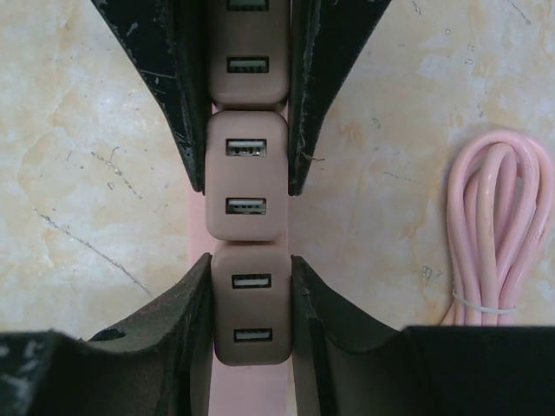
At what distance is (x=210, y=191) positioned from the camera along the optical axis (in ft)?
0.373

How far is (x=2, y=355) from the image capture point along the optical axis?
0.103ft

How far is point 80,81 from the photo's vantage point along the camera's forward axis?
6.88 inches

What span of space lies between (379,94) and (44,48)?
0.536 feet

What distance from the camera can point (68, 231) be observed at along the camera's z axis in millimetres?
181

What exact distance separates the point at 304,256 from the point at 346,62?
126 mm

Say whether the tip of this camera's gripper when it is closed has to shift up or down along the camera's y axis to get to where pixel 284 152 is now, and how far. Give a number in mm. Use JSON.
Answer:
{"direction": "up", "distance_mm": 38}

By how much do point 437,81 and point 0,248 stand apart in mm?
235

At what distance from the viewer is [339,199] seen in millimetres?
197

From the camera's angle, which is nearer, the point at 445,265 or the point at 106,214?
the point at 106,214

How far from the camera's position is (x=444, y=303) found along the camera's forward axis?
0.210m

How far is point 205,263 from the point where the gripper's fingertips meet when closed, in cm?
2.7

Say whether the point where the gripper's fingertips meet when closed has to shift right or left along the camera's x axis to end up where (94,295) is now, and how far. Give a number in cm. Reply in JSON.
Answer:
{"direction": "left", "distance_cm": 8.4}

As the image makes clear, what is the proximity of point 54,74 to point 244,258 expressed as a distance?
13.6 centimetres

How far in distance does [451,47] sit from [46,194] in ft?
0.712

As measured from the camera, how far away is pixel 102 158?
0.180 metres

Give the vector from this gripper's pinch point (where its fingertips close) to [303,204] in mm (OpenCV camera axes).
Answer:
(21, -23, 46)

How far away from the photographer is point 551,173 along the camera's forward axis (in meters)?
0.198

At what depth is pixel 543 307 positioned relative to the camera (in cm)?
21.8

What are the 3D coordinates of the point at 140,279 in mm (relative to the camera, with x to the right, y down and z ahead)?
(-69, 36, 188)

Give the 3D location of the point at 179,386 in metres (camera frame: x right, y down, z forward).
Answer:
(-0.021, 0.038, 0.079)

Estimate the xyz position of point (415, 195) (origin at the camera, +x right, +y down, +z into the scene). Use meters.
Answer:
(0.074, -0.007, 0.202)

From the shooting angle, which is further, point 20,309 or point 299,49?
point 20,309

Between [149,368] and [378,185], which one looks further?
[378,185]

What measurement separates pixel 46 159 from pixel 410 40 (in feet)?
0.624

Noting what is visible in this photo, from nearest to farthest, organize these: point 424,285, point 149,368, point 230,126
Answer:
1. point 149,368
2. point 230,126
3. point 424,285

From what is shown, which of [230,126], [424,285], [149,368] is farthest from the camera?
[424,285]
